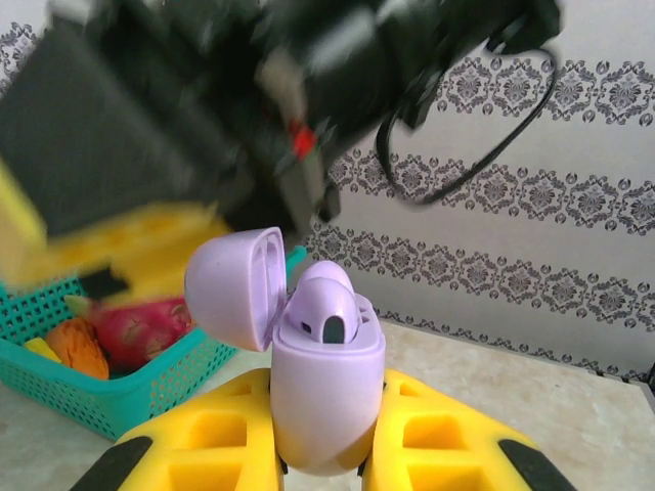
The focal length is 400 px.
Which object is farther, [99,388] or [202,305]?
[99,388]

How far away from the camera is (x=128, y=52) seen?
0.105 meters

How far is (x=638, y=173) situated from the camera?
49.4 cm

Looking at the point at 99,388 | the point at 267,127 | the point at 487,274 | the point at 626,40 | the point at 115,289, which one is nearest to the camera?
the point at 267,127

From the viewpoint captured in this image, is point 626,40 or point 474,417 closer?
point 474,417

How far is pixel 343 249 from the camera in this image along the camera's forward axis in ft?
2.266

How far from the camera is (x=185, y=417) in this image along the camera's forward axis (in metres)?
0.071

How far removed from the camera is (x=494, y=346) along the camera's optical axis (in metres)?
0.636

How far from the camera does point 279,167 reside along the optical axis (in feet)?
0.344

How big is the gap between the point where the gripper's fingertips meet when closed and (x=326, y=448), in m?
0.023

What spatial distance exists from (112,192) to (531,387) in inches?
20.82

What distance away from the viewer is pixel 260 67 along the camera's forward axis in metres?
0.106

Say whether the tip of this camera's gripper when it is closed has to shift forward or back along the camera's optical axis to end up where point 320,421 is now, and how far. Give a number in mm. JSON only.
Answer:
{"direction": "back", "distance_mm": 24}

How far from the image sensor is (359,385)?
0.070 meters

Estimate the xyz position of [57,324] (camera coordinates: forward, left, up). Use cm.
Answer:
(49.2, 32.4, -9.4)

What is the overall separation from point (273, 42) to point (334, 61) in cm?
1.8

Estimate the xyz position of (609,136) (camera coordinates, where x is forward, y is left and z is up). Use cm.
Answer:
(49.4, -35.8, 13.9)

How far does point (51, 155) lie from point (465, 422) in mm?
104

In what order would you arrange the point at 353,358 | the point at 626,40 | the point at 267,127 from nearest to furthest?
the point at 353,358 < the point at 267,127 < the point at 626,40

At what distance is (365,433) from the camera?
72mm

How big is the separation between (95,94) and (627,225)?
617mm

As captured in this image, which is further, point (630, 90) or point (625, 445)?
point (630, 90)

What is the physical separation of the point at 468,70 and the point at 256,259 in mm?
557

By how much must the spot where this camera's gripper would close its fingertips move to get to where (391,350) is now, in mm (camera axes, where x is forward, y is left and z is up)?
(446, -94, -102)

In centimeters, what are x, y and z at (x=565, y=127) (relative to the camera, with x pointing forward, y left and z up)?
(50.9, -31.3, 15.5)

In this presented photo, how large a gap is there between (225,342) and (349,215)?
0.597 m

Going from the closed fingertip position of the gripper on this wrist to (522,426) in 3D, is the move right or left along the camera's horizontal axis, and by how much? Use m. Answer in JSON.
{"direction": "right", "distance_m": 0.214}
